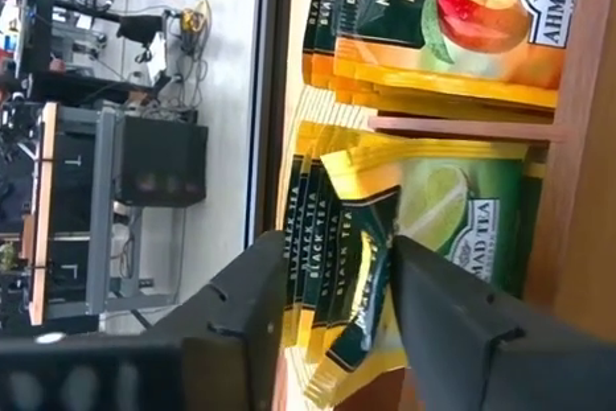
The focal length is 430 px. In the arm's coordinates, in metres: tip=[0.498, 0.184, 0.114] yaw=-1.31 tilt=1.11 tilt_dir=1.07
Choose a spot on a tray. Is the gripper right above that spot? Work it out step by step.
Tray: pixel (596, 132)
Going straight down, the gripper lands at: (369, 254)
Offset right in the picture ≈ 0.047 m
Offset up in the picture ≈ 0.027 m
Picture right, in the arm's axes = (cos(yaw), sin(yaw)) = (cos(-1.31), sin(-1.31)) = (0.258, -0.966)
Picture up, in the arm's axes = (-sin(yaw), cos(yaw)) = (0.966, 0.258)
Move = offset right · picture right + offset up · picture up = 0.047 · (0.258, -0.966) + 0.027 · (0.966, 0.258) = (0.038, -0.038) m
Target = tip + move = (0.498, 0.184) + (0.038, -0.038) = (0.536, 0.146) m
Length of the move = √(0.038² + (-0.038)²) = 0.054 m
Lined up (within 0.02 m)? 0.054 ≥ 0.02, so no
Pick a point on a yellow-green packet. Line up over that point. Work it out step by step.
Yellow-green packet: pixel (369, 274)
Going straight down, the gripper lands at: (369, 254)
Offset right in the picture ≈ 0.006 m
Offset up in the picture ≈ -0.006 m
Picture right, in the arm's axes = (cos(yaw), sin(yaw)) = (cos(-1.31), sin(-1.31)) = (0.258, -0.966)
Picture up, in the arm's axes = (-sin(yaw), cos(yaw)) = (0.966, 0.258)
Move = offset right · picture right + offset up · picture up = 0.006 · (0.258, -0.966) + (-0.006) · (0.966, 0.258) = (-0.004, -0.007) m
Target = tip + move = (0.498, 0.184) + (-0.004, -0.007) = (0.494, 0.177) m
Length of the move = √((-0.004)² + (-0.007)²) = 0.008 m
Lined up before the move (within 0.02 m)? 0.008 < 0.02, so yes
